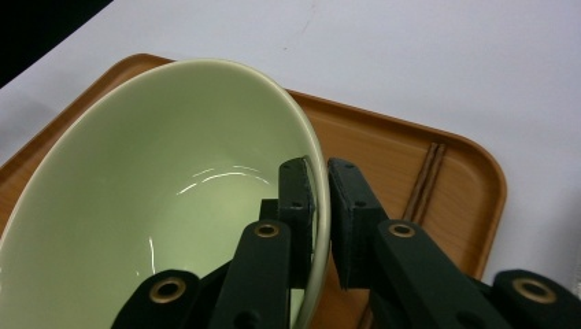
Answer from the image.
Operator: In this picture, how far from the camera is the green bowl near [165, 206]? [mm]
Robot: Approximately 178 mm.
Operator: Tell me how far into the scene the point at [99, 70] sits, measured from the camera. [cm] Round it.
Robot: Approximately 36 cm.
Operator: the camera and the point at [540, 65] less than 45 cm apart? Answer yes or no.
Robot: Yes.
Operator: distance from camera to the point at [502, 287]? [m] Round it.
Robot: Approximately 0.05 m.
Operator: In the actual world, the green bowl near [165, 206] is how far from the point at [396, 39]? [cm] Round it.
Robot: Approximately 23 cm.
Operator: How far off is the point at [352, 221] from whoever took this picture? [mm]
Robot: Approximately 74 mm.
